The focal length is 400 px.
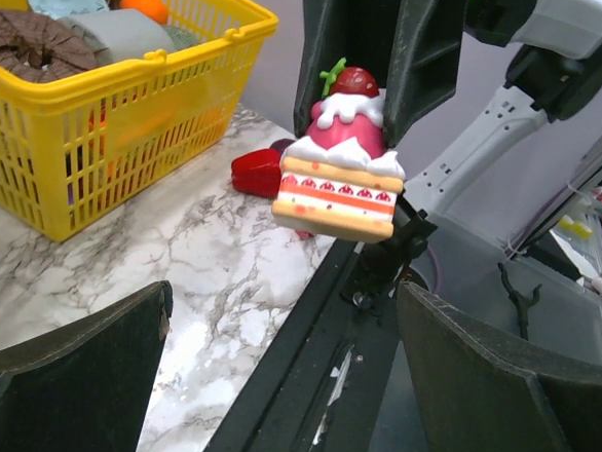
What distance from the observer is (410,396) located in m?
0.525

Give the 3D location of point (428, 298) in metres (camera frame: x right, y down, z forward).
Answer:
(0.039, 0.022, 0.121)

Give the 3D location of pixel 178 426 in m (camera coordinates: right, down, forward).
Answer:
(-0.127, 0.208, 0.407)

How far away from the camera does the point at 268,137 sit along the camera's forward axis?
84.6cm

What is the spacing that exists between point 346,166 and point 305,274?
0.473 m

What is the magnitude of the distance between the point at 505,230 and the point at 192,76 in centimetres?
69.4

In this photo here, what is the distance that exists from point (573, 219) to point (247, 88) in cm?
90.3

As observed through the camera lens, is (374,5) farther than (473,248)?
No

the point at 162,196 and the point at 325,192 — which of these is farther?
the point at 162,196

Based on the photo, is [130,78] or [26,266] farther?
[26,266]

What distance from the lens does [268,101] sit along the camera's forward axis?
922mm

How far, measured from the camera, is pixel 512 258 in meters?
0.833

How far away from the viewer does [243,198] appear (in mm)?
685

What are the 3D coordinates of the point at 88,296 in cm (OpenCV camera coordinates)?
(-25.2, 8.4, 47.0)

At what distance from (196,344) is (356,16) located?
15.61 inches

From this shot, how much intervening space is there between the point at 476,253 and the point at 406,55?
2.390 ft

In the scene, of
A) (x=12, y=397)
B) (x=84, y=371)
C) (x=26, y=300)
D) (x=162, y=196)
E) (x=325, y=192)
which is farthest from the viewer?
(x=162, y=196)

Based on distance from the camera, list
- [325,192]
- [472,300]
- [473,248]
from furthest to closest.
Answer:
[473,248], [472,300], [325,192]

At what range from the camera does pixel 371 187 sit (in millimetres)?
152

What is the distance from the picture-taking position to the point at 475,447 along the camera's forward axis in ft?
0.270

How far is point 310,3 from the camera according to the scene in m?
0.181

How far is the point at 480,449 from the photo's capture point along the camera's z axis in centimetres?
8.0

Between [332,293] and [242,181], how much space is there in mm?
238
